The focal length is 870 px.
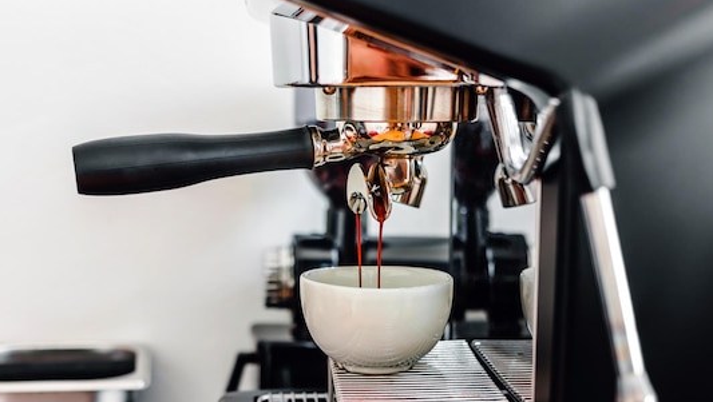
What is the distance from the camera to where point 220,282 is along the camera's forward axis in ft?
2.86

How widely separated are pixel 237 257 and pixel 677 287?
56 centimetres

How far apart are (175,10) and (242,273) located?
27 cm

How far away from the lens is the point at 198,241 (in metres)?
0.87

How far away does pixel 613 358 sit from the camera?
0.38 m

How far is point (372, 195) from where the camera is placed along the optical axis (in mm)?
567

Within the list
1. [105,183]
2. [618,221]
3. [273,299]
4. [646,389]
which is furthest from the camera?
[273,299]

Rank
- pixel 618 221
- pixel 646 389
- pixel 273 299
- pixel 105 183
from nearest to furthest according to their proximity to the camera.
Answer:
pixel 646 389
pixel 618 221
pixel 105 183
pixel 273 299

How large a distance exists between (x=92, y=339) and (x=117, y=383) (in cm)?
15

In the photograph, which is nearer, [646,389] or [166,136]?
[646,389]

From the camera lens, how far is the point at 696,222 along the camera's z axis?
0.38 m

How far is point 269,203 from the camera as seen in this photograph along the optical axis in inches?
34.2

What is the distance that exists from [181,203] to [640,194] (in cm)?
57

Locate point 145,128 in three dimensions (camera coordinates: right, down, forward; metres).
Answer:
(-0.21, -0.07, 0.85)

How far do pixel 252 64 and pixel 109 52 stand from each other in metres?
0.14

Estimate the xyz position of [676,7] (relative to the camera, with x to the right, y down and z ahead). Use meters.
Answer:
(0.13, -0.08, 0.36)

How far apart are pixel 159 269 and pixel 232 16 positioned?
0.85 feet

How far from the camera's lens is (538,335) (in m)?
0.41

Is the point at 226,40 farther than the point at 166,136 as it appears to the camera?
Yes

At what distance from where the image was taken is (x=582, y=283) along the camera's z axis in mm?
374

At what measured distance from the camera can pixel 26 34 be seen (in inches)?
32.6

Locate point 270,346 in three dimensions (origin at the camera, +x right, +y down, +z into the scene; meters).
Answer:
(-0.07, 0.12, 0.71)

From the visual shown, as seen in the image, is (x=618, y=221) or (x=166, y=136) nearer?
(x=618, y=221)
